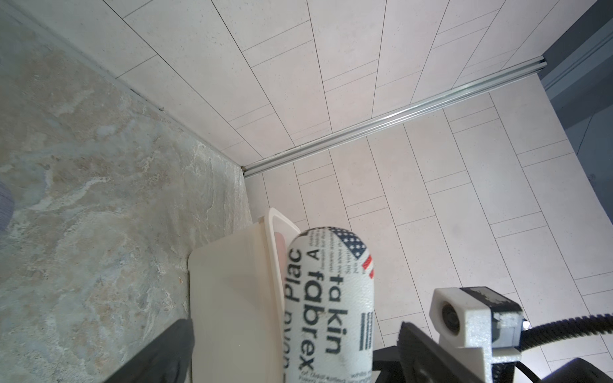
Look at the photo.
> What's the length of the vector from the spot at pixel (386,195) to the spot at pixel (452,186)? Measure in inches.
My estimate is 7.7 inches.
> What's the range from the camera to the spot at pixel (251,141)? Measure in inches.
Its depth is about 26.3 inches.
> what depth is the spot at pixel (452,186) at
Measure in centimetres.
It's about 69.1 centimetres away.
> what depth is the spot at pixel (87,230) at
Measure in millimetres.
I'd estimate 248 millimetres.
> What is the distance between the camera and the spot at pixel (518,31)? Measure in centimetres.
It's about 57.2 centimetres away.
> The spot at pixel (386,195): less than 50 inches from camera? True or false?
True
